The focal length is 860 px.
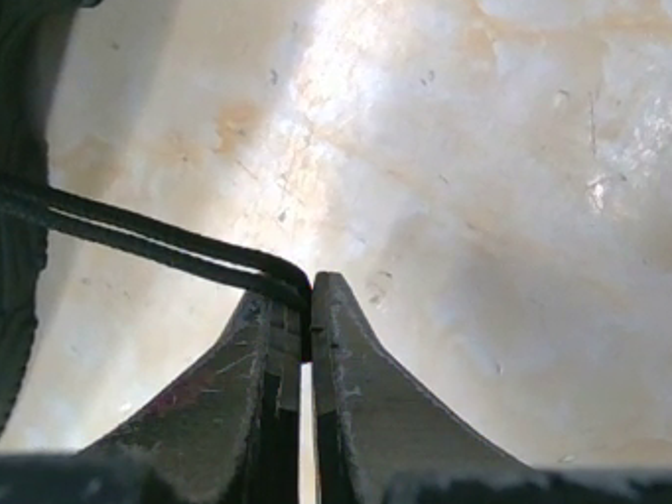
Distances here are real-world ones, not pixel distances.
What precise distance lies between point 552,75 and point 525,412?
0.064 meters

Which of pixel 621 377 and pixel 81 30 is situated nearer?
pixel 621 377

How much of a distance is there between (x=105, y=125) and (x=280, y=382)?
0.443 feet

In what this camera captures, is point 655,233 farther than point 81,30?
No

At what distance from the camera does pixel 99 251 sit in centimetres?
21.9

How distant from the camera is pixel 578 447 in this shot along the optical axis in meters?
0.162

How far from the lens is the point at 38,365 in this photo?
237mm

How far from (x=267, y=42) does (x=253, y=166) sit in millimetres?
28

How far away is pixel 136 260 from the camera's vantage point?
8.36 inches

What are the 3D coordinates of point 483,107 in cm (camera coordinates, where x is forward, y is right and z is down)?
(16.2, 2.8, -2.8)

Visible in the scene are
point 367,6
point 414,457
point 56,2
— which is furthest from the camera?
point 56,2

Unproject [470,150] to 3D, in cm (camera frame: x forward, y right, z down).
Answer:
(16.4, 2.6, -2.0)

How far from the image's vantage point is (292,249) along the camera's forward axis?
189 mm

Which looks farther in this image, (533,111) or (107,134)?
(107,134)

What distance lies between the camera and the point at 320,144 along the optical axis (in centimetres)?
18.1

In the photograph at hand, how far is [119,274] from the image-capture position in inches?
8.52

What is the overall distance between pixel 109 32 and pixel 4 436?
121mm

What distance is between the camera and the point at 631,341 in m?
0.154

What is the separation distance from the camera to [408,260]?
0.174 meters

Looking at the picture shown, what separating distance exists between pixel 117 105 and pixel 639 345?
0.436ft

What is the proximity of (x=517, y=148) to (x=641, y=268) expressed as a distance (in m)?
0.031

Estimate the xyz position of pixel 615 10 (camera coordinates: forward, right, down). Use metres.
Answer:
(0.146, 0.049, -0.042)

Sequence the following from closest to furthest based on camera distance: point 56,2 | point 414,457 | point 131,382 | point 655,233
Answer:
point 414,457 → point 655,233 → point 56,2 → point 131,382
